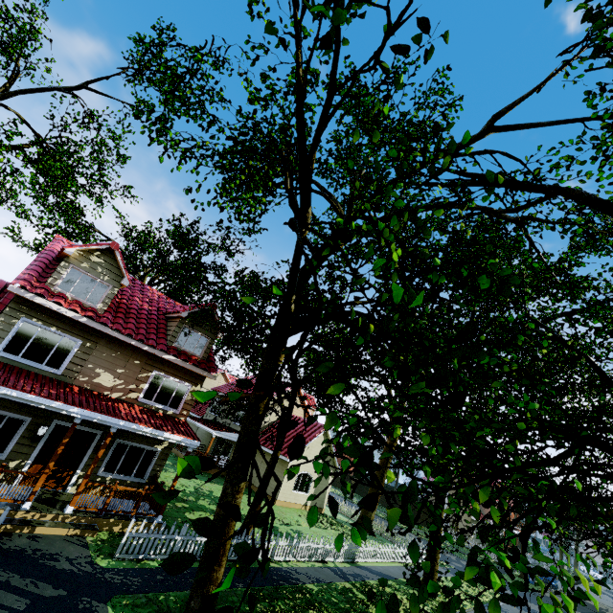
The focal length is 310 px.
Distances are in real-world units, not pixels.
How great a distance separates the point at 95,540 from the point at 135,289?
10.6 metres

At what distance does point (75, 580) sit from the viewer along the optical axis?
792 cm

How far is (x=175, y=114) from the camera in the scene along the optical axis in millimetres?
10180

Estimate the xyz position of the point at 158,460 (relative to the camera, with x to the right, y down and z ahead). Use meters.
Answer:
(-6.63, 6.88, 13.73)

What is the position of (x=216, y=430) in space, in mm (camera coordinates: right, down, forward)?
(-7373, 10212, 25234)

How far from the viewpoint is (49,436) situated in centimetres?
1123

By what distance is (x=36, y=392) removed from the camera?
9.69 meters

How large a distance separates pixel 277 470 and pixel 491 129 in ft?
81.9

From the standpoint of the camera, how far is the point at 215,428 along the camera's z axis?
26047 millimetres

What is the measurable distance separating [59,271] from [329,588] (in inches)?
662

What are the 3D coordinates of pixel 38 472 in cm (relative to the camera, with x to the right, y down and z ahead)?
(-960, 596, 1099)

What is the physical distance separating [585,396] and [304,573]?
17.2 meters

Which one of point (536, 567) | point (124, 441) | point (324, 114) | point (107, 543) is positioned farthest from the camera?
point (124, 441)

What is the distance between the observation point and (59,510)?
9.95 metres

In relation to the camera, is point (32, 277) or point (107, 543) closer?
point (107, 543)

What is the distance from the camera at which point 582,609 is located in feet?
92.9

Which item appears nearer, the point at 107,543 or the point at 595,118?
the point at 595,118

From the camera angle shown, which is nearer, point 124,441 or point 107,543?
point 107,543

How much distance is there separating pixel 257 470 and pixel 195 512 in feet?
55.7

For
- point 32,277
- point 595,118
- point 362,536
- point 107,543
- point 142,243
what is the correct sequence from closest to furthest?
point 362,536 → point 595,118 → point 107,543 → point 32,277 → point 142,243

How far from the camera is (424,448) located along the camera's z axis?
4086 millimetres

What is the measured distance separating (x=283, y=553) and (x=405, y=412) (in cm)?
1332

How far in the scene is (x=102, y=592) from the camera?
7.89 meters
